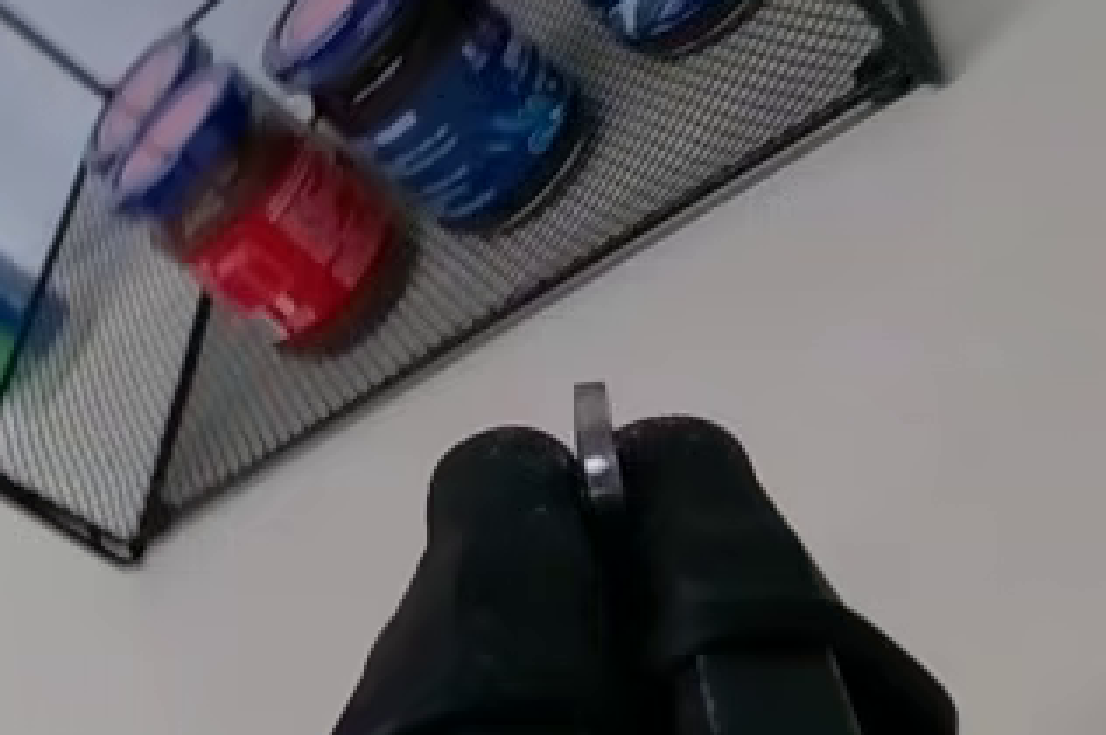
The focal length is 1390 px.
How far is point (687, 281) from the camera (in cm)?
33.0
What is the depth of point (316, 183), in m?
0.408
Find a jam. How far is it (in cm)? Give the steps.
Position in the image: (278, 225)
Edge pixels: (145, 124), (383, 308)
Apparent span = sqrt((383 - 145)**2 + (308 - 124)**2) = 301 px
Actual span ~ 9.1 cm
Distance = focal length * actual span / apparent span = 1390 * 9.1 / 301 = 42.0 cm
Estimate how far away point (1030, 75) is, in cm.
28.7
